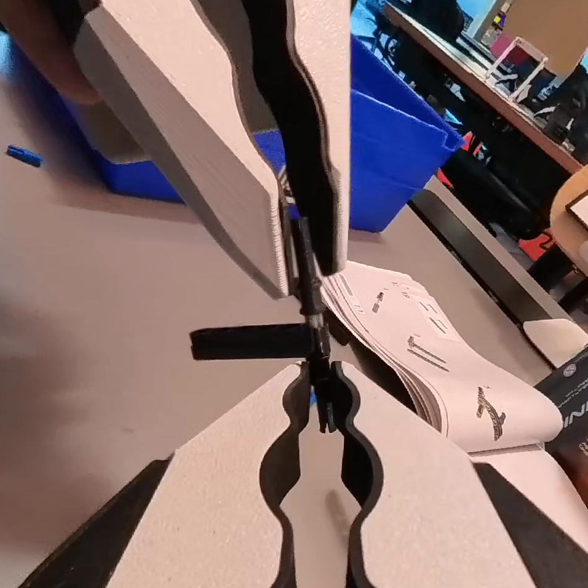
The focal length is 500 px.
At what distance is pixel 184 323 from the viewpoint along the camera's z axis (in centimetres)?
25.9

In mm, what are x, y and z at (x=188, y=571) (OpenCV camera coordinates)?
(-16, 41, 66)

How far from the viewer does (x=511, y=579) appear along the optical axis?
6.2cm

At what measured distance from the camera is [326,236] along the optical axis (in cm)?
13.4

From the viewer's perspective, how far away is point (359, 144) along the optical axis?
38.8 cm

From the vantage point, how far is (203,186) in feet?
0.387

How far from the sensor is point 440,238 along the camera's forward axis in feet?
1.966

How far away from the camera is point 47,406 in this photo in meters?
0.185

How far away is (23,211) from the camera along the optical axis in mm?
267

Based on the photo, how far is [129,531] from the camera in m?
0.074
